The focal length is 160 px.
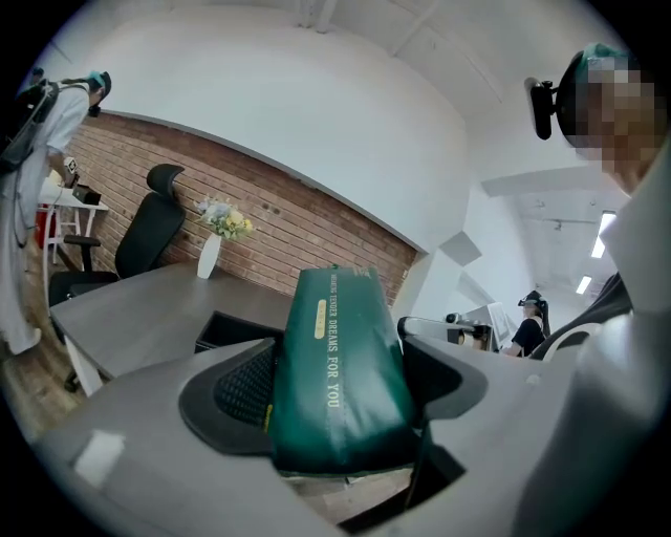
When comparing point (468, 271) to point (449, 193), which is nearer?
point (449, 193)

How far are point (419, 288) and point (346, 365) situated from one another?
44.24 inches

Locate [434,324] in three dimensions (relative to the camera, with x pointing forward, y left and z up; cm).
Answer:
(16.6, -11.6, -7.0)

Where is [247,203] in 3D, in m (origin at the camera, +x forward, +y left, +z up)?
(0.803, 0.514, 0.356)

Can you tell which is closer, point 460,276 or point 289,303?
point 289,303

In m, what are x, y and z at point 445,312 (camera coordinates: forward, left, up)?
(1.132, -0.883, -0.380)

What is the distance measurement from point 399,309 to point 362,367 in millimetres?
1179

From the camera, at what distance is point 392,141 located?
33.20 inches

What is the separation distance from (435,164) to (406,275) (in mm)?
889

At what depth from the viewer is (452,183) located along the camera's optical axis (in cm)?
100.9

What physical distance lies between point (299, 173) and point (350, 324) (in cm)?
87.1

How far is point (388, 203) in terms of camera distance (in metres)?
0.905

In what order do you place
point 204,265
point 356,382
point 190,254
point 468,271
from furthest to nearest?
point 468,271 → point 190,254 → point 204,265 → point 356,382

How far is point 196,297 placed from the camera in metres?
0.453

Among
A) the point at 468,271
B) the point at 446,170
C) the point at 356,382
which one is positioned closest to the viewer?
the point at 356,382

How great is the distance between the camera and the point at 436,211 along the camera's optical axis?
1.005m

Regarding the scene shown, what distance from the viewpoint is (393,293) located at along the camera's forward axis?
1.188 m

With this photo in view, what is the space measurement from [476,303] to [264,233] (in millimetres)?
2352

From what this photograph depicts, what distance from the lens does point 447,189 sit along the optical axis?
3.291ft

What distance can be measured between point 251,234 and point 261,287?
12.42 inches

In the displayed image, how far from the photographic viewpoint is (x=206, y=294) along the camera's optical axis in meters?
0.511

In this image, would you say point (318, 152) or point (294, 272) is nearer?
point (318, 152)

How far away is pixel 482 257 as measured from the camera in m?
1.250
